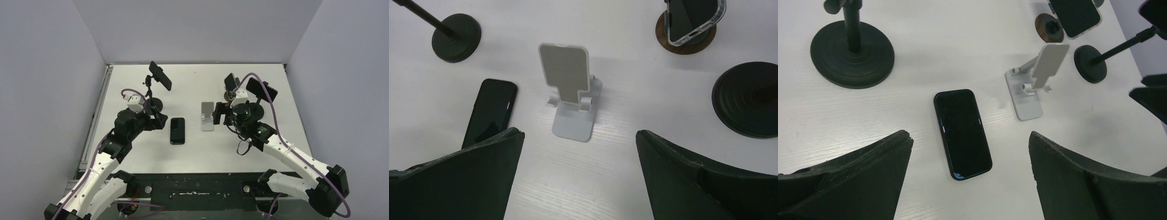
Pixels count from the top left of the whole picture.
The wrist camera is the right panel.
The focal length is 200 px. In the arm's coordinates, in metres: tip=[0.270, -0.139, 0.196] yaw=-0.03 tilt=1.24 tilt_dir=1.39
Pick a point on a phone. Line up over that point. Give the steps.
Phone: pixel (962, 133)
Where the gripper would land: (926, 156)
Error right in the picture ≈ 0.056 m
Error up in the picture ≈ 0.041 m
Picture right, in the arm's axes = (cos(yaw), sin(yaw)) = (cos(-0.03), sin(-0.03)) = (1.000, -0.030)
Picture up, in the arm's axes = (-sin(yaw), cos(yaw)) = (0.030, 1.000)
Move = error right * picture right + error up * picture up = 0.056 * (1.000, -0.030) + 0.041 * (0.030, 1.000) = (0.057, 0.039) m
New position = tip + move = (0.270, -0.139) + (0.057, 0.039) = (0.327, -0.100) m
Length of the move = sqrt(0.057^2 + 0.039^2) = 0.069 m
Already lined up (within 0.02 m)? 0.069 >= 0.02, so no
